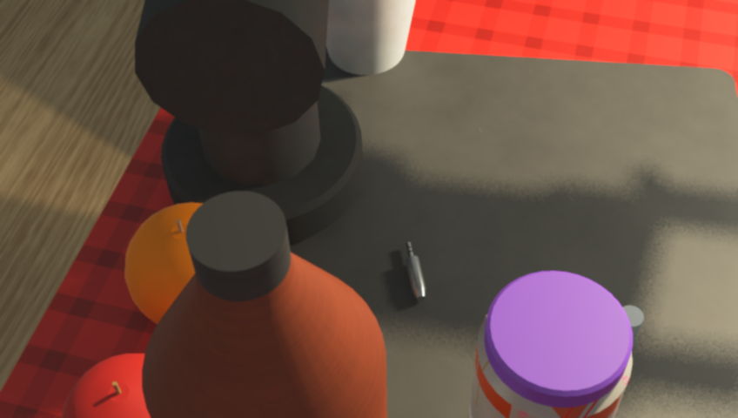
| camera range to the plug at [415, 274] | 64.5 cm |
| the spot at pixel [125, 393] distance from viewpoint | 52.6 cm |
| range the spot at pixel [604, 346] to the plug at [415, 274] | 20.2 cm |
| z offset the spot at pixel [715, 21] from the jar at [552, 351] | 34.9 cm |
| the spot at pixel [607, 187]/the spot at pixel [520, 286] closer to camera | The spot at pixel [520, 286] |
